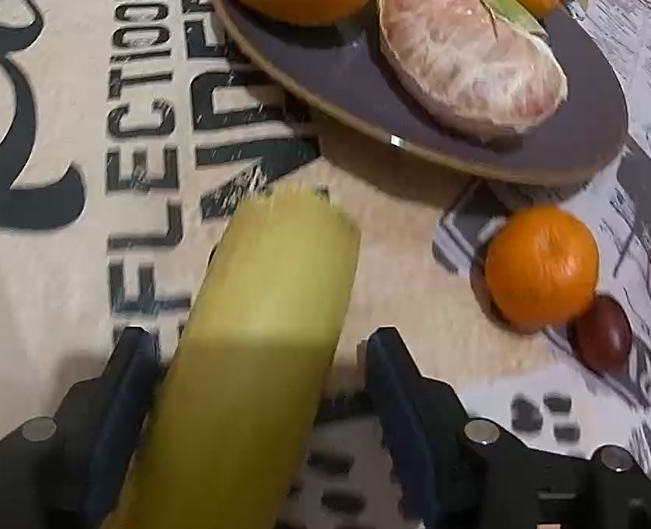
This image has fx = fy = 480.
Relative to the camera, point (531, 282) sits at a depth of 12.9 cm.
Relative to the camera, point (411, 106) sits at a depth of 16.5 cm.
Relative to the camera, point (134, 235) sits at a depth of 12.9 cm.
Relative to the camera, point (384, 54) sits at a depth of 16.9 cm.
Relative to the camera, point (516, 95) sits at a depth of 14.2 cm.
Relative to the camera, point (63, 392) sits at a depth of 11.1 cm.
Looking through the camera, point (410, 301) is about 14.4 cm away.
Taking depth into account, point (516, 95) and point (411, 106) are 4.0 cm apart.
